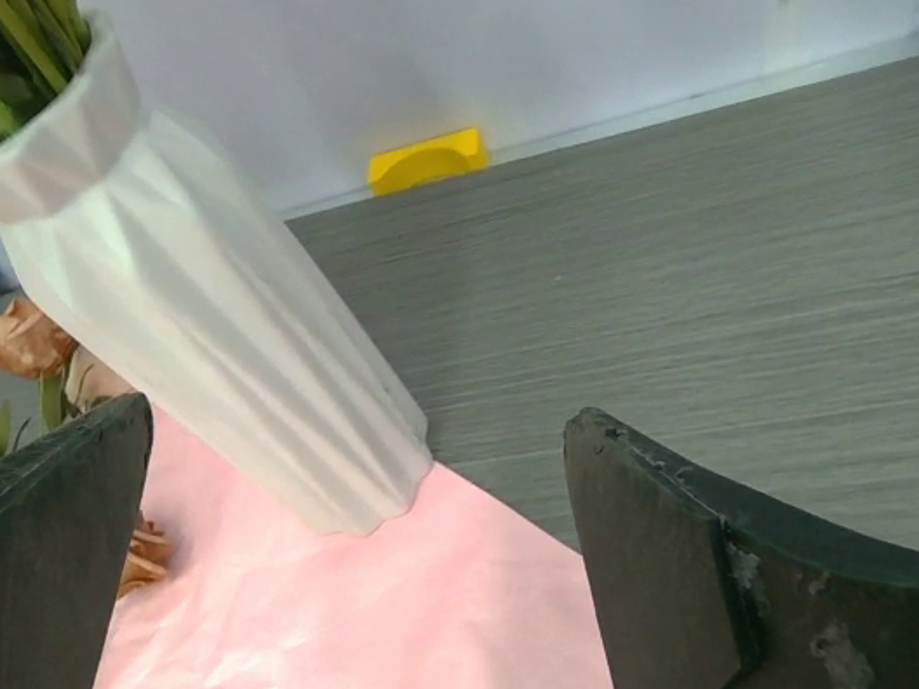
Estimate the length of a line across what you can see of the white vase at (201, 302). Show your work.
Physical size ≈ 7.3 cm
Endpoints: (120, 375), (285, 228)
Apparent size = √((285 - 120)² + (375 - 228)²) = 221 px
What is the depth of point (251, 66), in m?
0.458
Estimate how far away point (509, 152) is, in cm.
48.6
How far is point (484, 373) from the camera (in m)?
0.379
